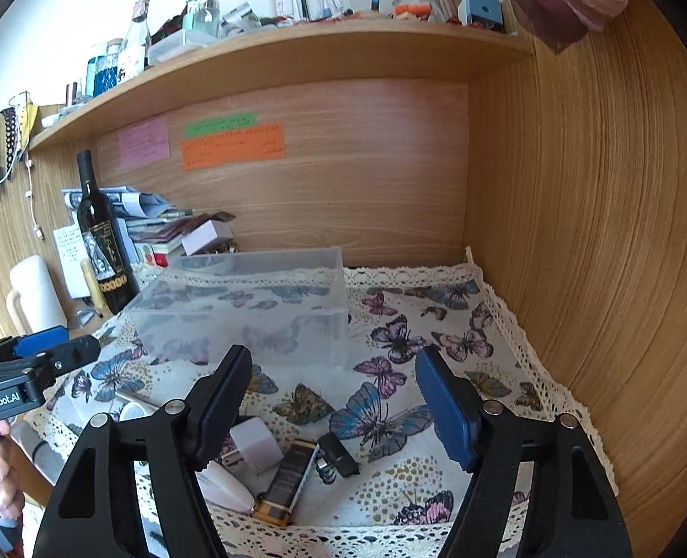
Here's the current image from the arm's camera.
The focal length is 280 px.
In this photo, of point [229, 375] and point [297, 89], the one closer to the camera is point [229, 375].
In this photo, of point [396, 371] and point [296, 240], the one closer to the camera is point [396, 371].
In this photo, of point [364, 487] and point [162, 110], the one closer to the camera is point [364, 487].
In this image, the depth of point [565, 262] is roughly 19.7 centimeters.
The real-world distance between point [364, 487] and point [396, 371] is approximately 14.0 centimeters.
